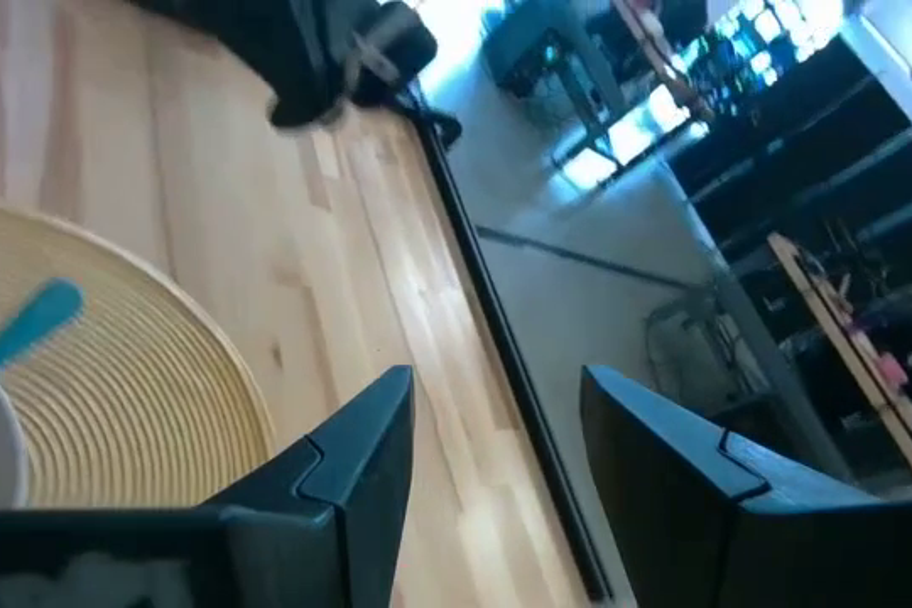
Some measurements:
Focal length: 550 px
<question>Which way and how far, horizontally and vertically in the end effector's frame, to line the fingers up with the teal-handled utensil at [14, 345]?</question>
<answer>Go 21.7 cm to the left and 5.2 cm down.</answer>
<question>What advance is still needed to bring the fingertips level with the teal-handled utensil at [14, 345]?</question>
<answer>13.2 cm in the pointing direction.</answer>
